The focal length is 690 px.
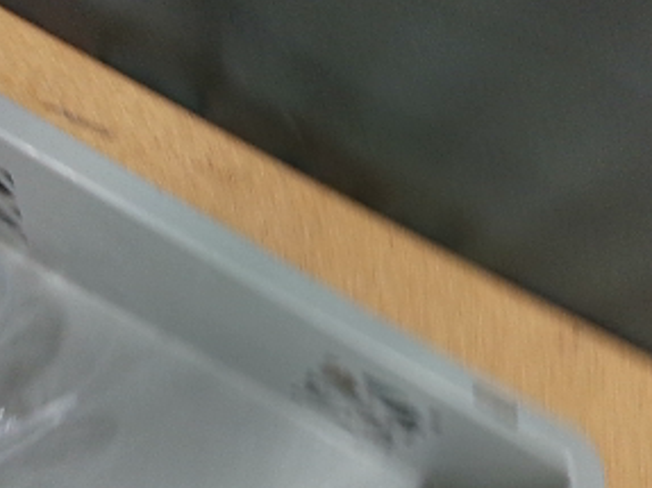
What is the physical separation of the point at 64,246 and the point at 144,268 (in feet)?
0.158

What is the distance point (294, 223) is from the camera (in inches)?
18.33

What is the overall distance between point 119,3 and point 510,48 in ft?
0.784

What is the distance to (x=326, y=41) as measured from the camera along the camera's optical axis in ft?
1.211

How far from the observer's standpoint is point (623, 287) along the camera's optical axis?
444 mm

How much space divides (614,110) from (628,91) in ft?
0.044

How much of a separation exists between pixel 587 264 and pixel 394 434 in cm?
18.2

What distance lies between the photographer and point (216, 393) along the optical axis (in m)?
0.367

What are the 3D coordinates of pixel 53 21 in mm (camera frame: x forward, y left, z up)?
(464, 177, 145)

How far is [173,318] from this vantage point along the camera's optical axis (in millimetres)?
347

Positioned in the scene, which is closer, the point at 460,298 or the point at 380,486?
the point at 380,486

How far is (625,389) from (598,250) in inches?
4.85

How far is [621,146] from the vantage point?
34.3 centimetres

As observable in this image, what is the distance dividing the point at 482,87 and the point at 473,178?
0.076 meters

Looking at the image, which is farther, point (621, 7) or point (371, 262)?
point (371, 262)

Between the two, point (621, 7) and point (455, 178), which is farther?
point (455, 178)

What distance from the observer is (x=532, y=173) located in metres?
0.386

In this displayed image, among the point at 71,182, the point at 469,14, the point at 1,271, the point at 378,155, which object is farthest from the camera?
the point at 378,155

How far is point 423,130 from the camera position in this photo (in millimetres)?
393

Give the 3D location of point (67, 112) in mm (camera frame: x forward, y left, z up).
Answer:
(458, 166, 85)

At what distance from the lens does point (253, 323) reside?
0.304 metres

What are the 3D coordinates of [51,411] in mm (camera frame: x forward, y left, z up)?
(344, 133, -82)

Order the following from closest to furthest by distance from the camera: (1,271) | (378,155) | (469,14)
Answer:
(469,14) < (1,271) < (378,155)
